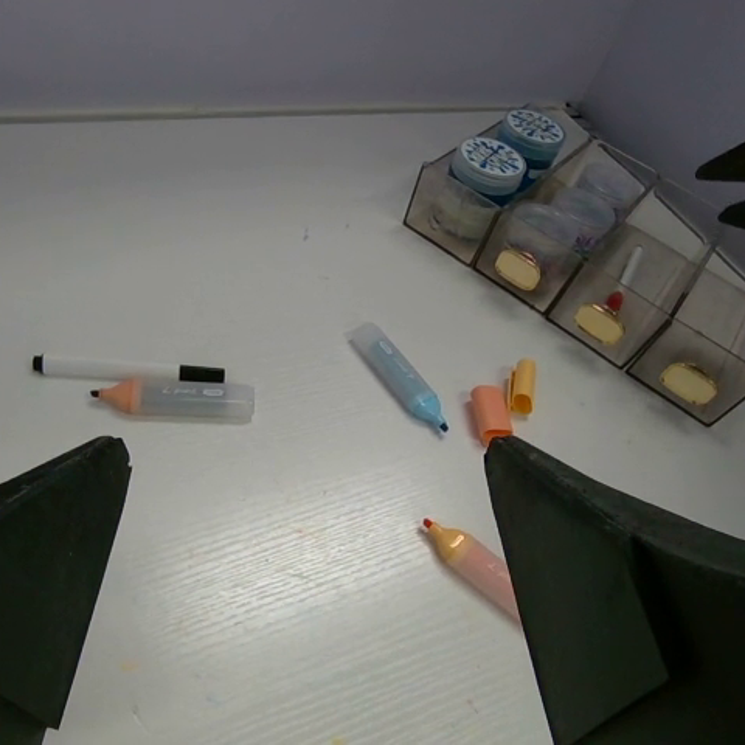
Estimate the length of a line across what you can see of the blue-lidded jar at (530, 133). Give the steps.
True span: about 6.8 cm
Opposite edges: (519, 109), (546, 170)
Span in pixels = sqrt((546 - 519)^2 + (170 - 109)^2) = 67 px
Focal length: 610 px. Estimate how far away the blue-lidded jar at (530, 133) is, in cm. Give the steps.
Distance = focal length * true span / span in pixels = 610 * 6.8 / 67 = 61.9 cm
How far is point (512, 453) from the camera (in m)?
0.131
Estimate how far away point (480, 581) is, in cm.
35.5
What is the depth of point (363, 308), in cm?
48.7
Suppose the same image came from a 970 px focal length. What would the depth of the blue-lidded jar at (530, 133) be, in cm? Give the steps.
Distance = focal length * true span / span in pixels = 970 * 6.8 / 67 = 98.4 cm
